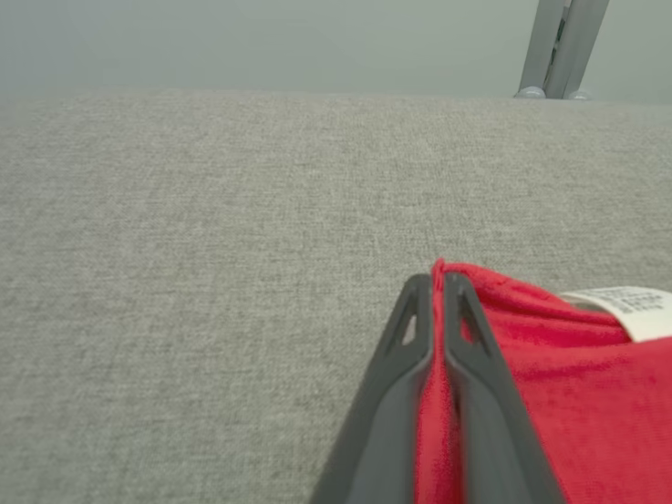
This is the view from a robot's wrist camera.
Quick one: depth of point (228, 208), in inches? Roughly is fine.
6 inches

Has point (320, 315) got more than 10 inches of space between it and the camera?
no

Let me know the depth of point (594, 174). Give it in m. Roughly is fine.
0.16 metres

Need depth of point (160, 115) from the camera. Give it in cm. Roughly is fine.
21 centimetres

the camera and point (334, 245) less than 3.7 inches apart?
no

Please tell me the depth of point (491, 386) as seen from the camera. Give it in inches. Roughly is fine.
3 inches

